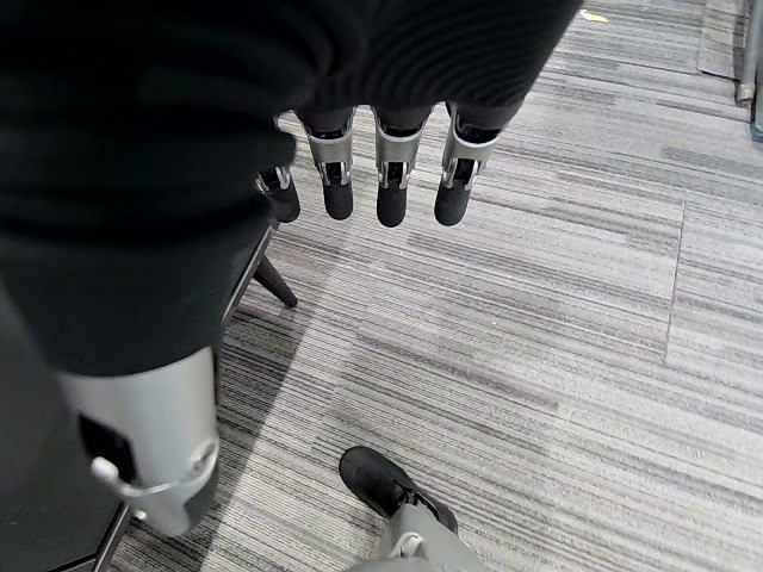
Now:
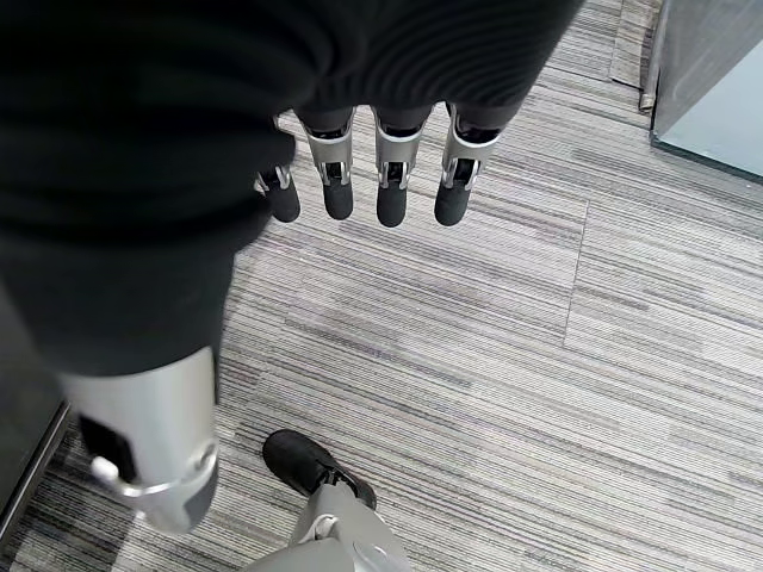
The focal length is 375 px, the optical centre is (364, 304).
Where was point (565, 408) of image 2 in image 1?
[670, 433]
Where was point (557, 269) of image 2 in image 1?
[652, 279]
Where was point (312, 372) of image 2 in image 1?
[386, 388]
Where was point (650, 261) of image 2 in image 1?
[761, 267]
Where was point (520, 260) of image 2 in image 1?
[608, 269]
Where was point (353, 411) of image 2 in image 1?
[429, 430]
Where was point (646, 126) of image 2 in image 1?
[746, 120]
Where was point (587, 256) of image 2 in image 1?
[686, 264]
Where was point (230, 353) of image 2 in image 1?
[305, 367]
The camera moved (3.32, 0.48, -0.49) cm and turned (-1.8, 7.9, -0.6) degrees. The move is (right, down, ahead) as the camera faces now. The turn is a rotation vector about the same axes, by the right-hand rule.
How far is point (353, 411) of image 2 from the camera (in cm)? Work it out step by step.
Match in image 1: (429, 430)
Lens distortion: small
With the camera's turn undone = (429, 430) rotated by (1.8, -7.9, 0.6) degrees = (375, 416)
Disparity in x = 375 − 353 = 22 px
Pixels from centre = 375 − 364 = 11 px
Depth = (focal length × move right − pixels from centre × move ahead) / disparity = (375 × 3.32 − 11 × (-0.49)) / 22 = (1245 − (-5.39)) / 22 = 1250.39 / 22 = 56.8 cm
